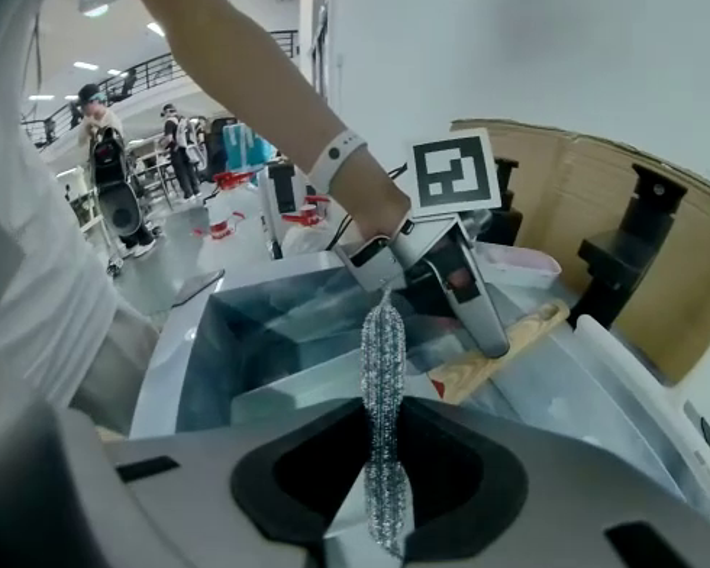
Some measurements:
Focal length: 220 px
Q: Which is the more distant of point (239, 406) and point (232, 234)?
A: point (232, 234)
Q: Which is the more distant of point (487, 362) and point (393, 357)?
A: point (487, 362)
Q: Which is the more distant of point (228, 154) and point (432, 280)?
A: point (228, 154)
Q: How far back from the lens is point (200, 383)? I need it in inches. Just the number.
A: 7.1
